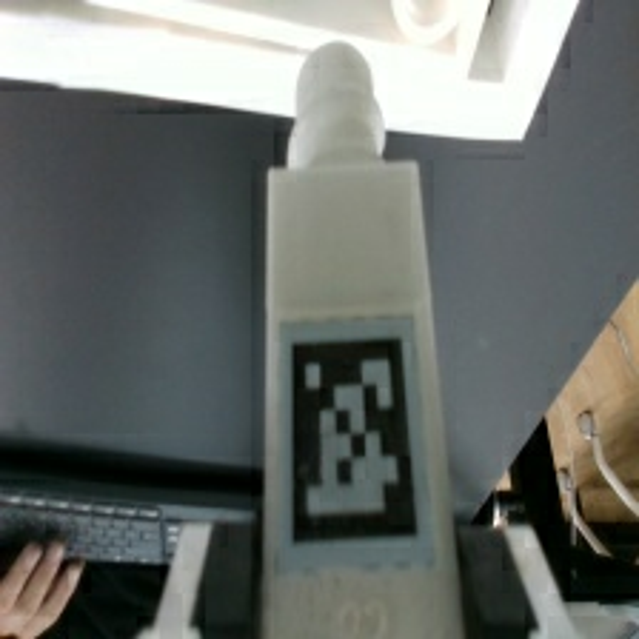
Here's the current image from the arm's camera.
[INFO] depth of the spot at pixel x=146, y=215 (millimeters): 280
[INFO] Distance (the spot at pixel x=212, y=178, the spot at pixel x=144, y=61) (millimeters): 76
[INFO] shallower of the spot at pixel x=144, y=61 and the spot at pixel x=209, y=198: spot at pixel x=144, y=61
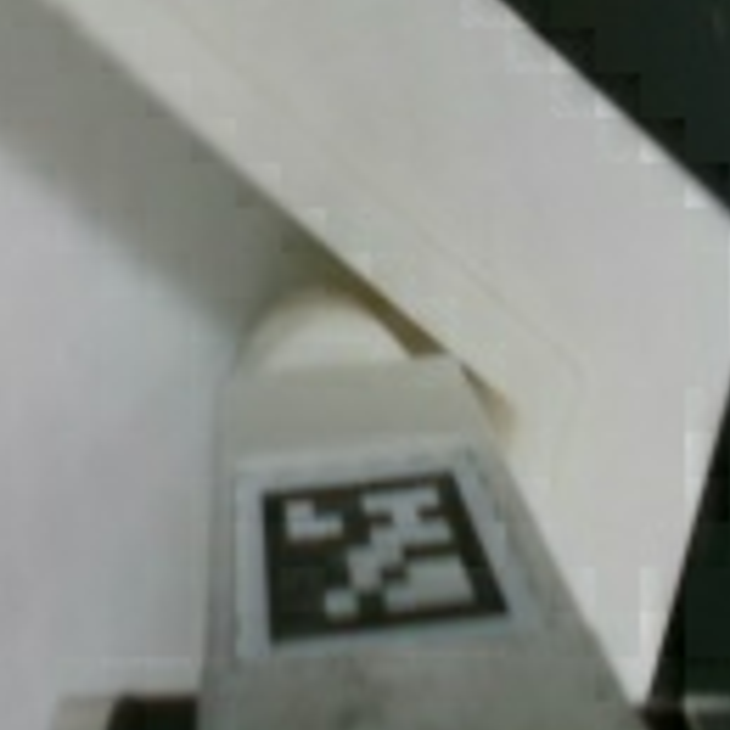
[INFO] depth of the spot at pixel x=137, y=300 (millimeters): 137
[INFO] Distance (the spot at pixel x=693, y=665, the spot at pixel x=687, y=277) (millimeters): 53
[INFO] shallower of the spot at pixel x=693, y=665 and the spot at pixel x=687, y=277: spot at pixel x=687, y=277
